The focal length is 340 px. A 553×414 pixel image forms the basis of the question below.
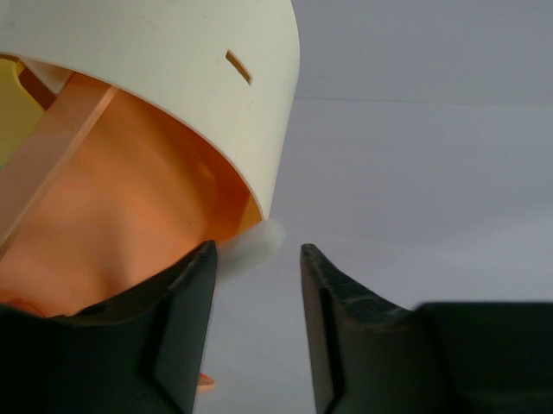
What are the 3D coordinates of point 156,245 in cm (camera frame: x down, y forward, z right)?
(2.5, 24.2, -8.1)

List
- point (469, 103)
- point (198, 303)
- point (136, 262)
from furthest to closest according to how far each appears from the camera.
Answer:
point (469, 103)
point (136, 262)
point (198, 303)

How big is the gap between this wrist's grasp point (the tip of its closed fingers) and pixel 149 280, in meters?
0.059

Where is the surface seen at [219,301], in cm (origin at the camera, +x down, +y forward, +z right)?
(16.5, 61.5, -9.2)

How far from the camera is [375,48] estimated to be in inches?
17.66

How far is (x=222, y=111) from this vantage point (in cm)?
17.4

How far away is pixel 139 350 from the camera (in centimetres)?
6.8

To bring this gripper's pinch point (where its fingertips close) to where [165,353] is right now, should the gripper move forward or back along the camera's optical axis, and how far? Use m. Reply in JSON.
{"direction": "back", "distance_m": 0.066}

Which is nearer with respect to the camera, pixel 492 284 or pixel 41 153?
pixel 41 153

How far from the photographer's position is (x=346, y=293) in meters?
0.088

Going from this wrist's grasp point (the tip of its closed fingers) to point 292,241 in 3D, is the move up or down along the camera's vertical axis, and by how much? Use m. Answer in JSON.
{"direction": "down", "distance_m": 0.039}

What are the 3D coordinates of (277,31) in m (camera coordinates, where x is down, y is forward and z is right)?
(-0.124, 0.234, 0.005)

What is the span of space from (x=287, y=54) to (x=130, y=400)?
9.60 inches

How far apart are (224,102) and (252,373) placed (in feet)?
1.766

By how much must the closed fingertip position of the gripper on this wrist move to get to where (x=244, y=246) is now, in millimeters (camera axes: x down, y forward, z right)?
(-1, 3, -6)

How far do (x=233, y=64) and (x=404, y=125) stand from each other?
45.8 cm

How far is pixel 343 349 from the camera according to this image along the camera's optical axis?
6.5cm

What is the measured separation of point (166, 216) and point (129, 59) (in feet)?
0.407

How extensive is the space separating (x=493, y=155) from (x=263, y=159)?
0.481 metres

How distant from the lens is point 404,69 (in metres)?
0.488

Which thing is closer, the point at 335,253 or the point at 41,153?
the point at 41,153

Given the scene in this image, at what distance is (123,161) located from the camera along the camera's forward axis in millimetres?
196

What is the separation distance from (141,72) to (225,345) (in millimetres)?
550

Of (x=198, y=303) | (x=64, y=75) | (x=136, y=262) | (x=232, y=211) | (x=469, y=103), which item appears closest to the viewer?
(x=198, y=303)

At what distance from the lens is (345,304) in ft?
0.257

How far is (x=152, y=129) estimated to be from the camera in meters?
0.213

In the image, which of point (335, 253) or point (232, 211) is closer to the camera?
point (232, 211)
